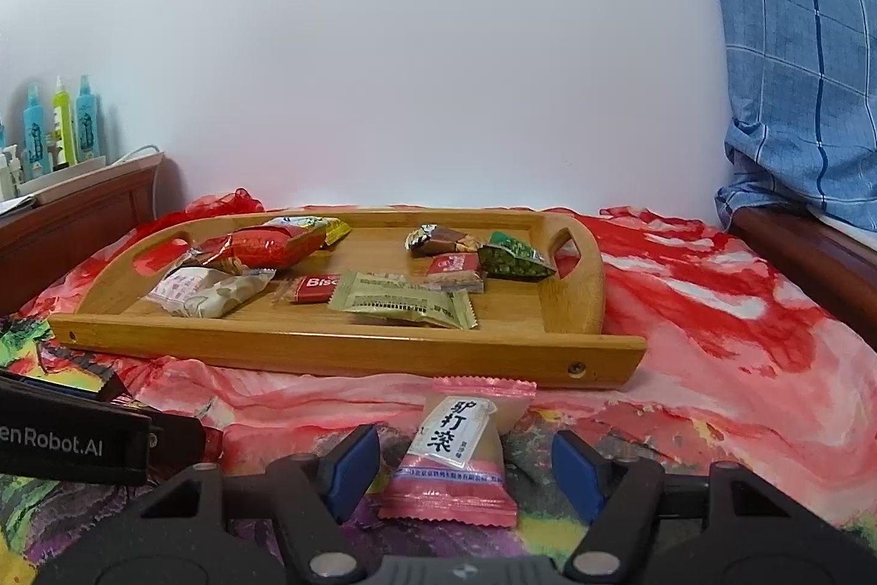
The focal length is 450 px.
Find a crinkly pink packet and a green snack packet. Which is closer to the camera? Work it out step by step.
Crinkly pink packet: pixel (449, 474), depth: about 14.5 cm
Green snack packet: pixel (507, 258), depth: about 28.9 cm
Compare the depths: 14.5 < 28.9
Answer: crinkly pink packet
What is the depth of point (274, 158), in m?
0.663
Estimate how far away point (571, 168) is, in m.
0.628
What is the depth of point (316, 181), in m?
0.675
